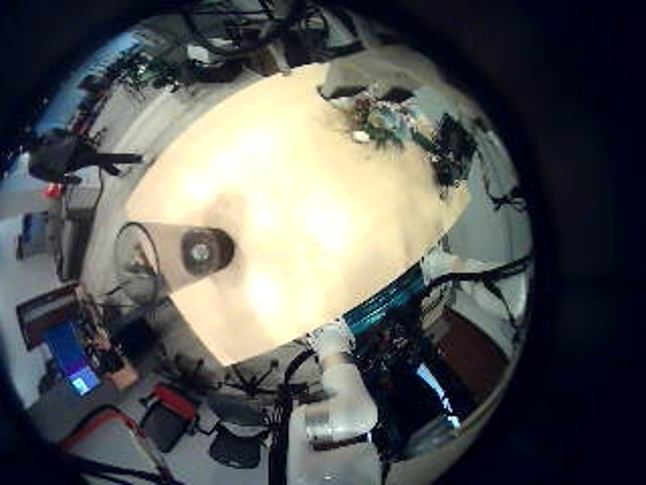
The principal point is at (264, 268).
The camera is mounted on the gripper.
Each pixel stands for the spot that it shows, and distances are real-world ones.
Q: distance point (253, 397) and point (364, 186)
Round it.
A: 185 centimeters.
Q: distance point (370, 178) and point (219, 289)
Round it.
A: 53 centimeters.
Q: distance point (321, 140) and point (311, 195)
Round it.
A: 16 centimeters.
Q: Point (219, 289) closer than 23 centimeters to the lens?
A: No.
Q: the depth at point (364, 186)? Round it.
A: 31 centimeters.
Q: What is the depth value of point (180, 261)? Round it.
A: 20 centimeters.
